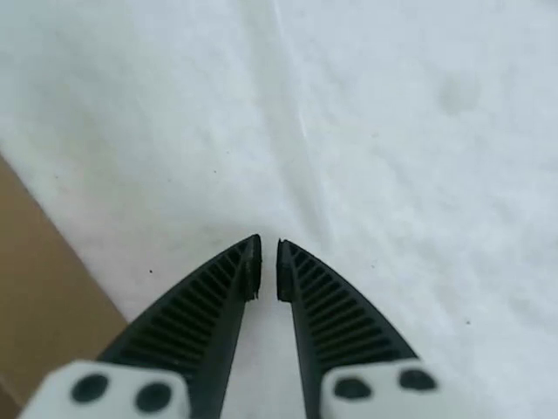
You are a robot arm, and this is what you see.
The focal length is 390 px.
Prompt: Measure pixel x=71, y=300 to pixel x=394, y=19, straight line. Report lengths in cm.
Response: ~13.7 cm

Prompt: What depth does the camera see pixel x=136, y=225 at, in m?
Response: ~0.145 m

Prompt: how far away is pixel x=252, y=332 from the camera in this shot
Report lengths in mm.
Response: ~148 mm

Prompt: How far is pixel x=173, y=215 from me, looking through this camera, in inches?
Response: ~5.6 in

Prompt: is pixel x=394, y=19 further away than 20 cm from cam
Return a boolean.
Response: false

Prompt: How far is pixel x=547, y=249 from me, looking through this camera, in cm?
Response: ~12.4 cm

